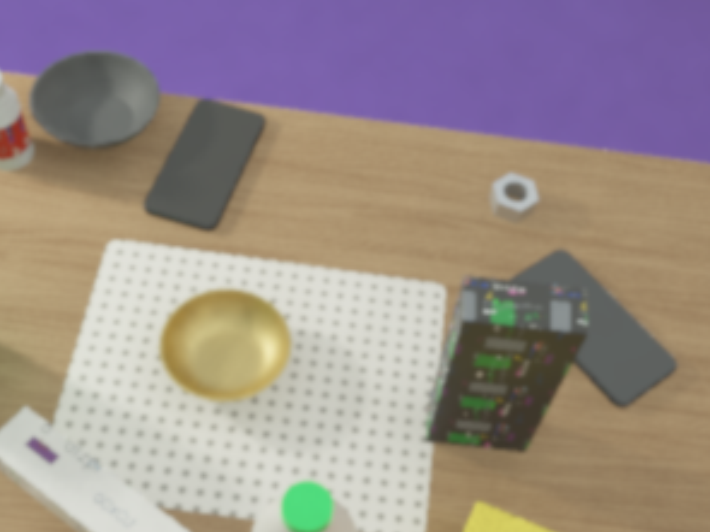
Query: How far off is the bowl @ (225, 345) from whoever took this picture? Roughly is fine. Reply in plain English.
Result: Around 820 mm.
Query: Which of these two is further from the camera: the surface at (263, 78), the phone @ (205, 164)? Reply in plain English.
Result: That's the surface at (263, 78).
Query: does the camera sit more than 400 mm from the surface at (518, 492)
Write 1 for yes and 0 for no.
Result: 1
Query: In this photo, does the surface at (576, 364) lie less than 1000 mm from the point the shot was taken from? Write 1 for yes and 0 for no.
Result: 1
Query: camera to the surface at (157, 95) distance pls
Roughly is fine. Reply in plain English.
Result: Around 935 mm.
